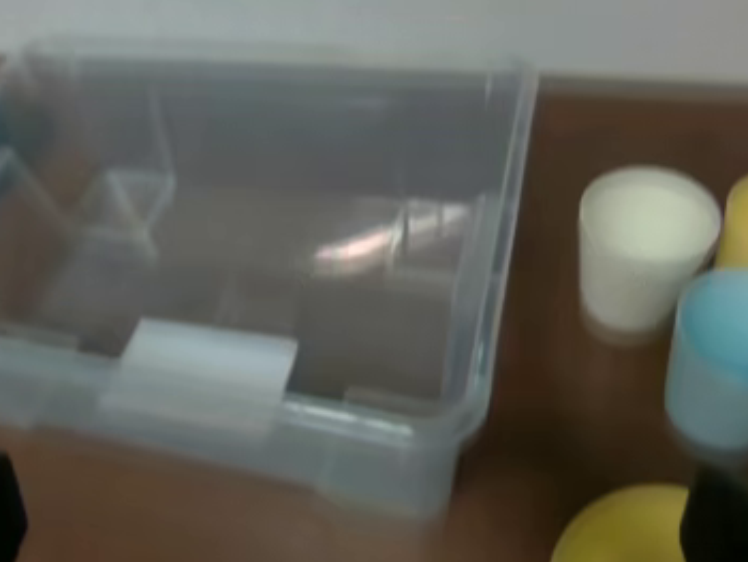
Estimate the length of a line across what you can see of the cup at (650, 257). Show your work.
True size ≈ 10.5 cm
Opposite edges: (650, 167), (650, 334)
Apparent size = 334 - 167 = 167 px
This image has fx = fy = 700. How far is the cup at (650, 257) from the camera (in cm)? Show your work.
Depth = focal length * true size / apparent size = 700 * 10.5 / 167 = 44.0 cm
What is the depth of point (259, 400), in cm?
29.8
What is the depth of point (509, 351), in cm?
45.1
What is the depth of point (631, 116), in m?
0.587
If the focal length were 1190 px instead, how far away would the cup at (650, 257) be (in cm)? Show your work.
Depth = focal length * true size / apparent size = 1190 * 10.5 / 167 = 74.8 cm
